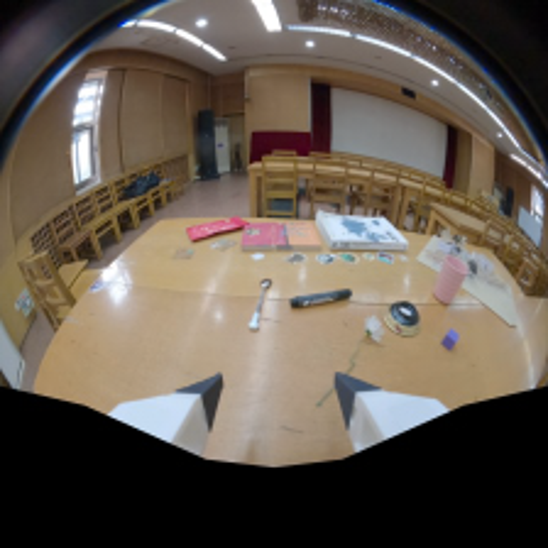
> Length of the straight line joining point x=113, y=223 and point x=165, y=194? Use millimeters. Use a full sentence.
The Euclidean distance from point x=113, y=223 to point x=165, y=194 measures 1443 mm.
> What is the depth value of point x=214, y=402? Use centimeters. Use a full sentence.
Point x=214, y=402 appears at a camera distance of 11 cm.
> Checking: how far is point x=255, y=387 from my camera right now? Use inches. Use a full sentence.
Point x=255, y=387 appears at a camera distance of 11 in.
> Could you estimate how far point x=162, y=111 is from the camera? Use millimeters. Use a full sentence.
Measured from the camera, point x=162, y=111 is 3048 mm away.
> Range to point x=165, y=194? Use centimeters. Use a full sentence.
Point x=165, y=194 lies at roughly 337 cm from the camera.
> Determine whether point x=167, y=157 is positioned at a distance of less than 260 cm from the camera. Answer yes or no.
No.
